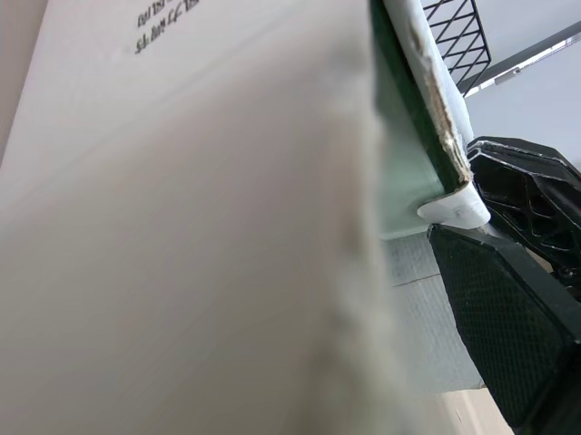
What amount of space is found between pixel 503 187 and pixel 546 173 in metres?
0.012

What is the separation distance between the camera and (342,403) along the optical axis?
0.378 ft

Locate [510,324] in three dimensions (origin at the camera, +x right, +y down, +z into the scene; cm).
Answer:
(4.1, 2.1, 6.6)

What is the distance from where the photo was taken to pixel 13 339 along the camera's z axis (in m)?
0.117

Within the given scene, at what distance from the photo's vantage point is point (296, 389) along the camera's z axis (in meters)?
0.108

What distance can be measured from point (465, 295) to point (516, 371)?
0.018m

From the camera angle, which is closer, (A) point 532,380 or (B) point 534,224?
(A) point 532,380

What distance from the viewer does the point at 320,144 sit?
0.311 ft

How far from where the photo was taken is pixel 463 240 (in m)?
0.086

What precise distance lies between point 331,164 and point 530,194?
69 mm

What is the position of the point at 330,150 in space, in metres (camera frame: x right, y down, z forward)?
(0.010, -0.017, 0.093)

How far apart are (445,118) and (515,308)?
0.130 ft

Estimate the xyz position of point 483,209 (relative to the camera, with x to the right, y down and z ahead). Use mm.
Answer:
(51, -1, 94)

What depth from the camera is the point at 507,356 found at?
67mm

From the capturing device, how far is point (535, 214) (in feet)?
0.377

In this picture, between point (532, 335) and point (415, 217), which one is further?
point (415, 217)

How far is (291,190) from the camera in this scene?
98 mm

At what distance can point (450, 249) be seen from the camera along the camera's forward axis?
9.0 cm

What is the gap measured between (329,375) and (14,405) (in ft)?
0.330

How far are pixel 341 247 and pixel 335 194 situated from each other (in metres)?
0.014

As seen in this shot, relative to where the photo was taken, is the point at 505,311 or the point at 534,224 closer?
the point at 505,311
